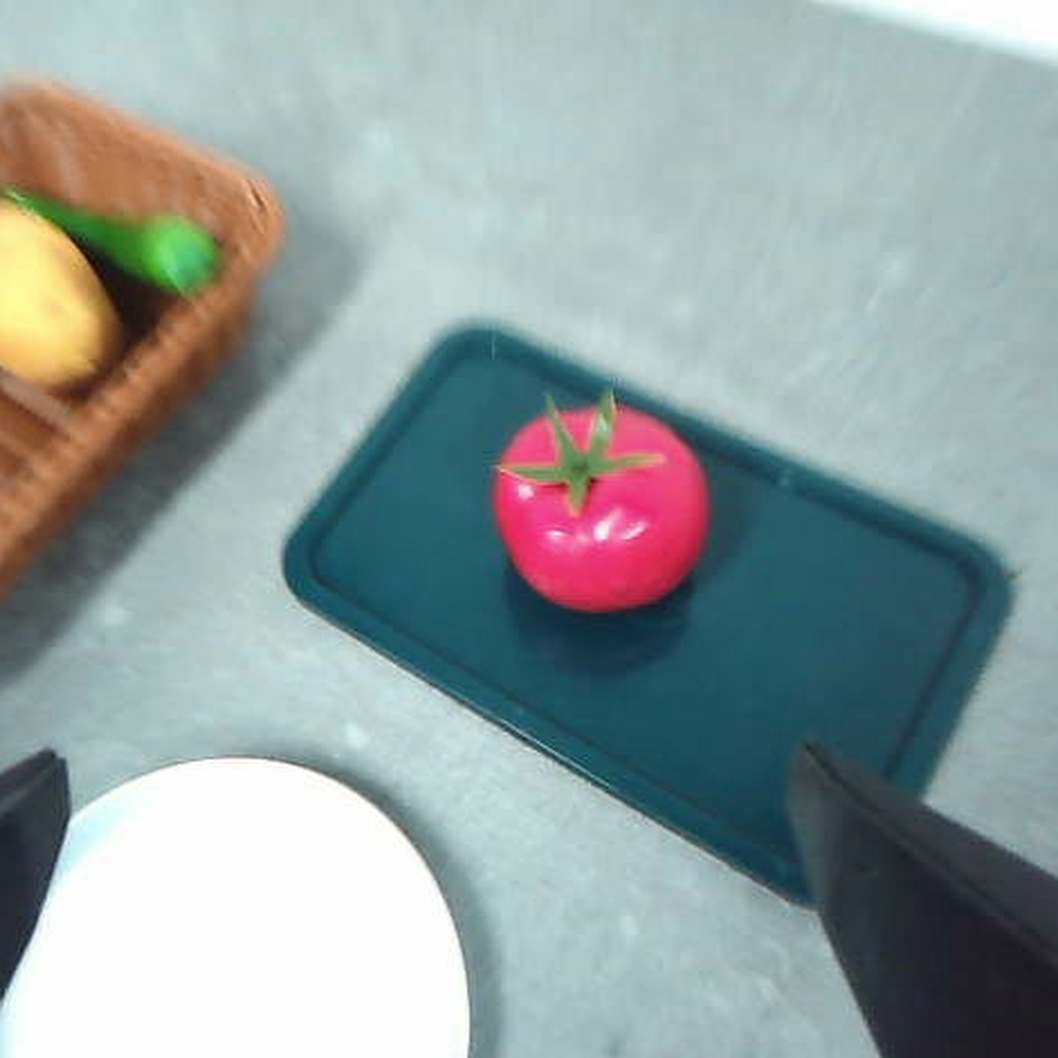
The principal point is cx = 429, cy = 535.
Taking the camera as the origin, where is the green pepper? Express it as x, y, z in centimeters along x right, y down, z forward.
(-11.7, -12.4, 43.6)
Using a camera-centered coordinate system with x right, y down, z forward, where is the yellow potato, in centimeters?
(-17.4, -10.7, 44.5)
